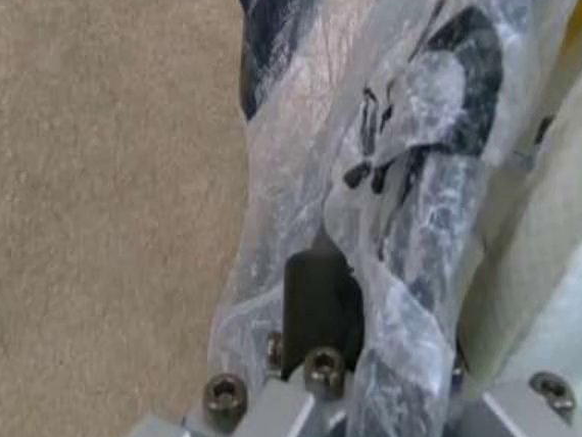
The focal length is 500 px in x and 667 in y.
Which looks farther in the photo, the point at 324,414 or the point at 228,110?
the point at 228,110

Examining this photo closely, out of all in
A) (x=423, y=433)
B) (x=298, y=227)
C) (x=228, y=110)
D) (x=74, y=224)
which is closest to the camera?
(x=423, y=433)

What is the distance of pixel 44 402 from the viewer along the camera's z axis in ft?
1.22

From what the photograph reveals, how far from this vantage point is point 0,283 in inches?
14.83

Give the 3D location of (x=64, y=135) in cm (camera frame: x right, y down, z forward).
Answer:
(-17.9, -4.9, 40.1)

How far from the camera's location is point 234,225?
16.56 inches

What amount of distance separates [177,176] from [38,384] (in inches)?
6.25

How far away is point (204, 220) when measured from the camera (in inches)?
16.36

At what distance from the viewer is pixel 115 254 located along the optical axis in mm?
397

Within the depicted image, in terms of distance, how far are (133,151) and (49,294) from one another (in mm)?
105

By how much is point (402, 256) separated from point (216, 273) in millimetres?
320

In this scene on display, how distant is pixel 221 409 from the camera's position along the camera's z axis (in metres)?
0.10

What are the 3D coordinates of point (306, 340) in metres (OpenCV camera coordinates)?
(0.004, 0.022, 0.118)

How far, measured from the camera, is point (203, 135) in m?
0.42

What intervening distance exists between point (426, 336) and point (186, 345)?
0.33 metres

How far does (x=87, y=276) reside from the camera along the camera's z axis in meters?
0.39

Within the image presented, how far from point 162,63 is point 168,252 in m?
0.12

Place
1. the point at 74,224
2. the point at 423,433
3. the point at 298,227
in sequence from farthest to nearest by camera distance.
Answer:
the point at 74,224
the point at 298,227
the point at 423,433

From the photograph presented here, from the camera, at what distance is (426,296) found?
102mm

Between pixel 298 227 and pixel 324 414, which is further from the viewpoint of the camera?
pixel 298 227

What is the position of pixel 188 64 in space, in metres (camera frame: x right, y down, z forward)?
(-0.086, -0.097, 0.429)

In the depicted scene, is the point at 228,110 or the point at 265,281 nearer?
the point at 265,281

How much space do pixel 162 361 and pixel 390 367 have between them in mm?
327
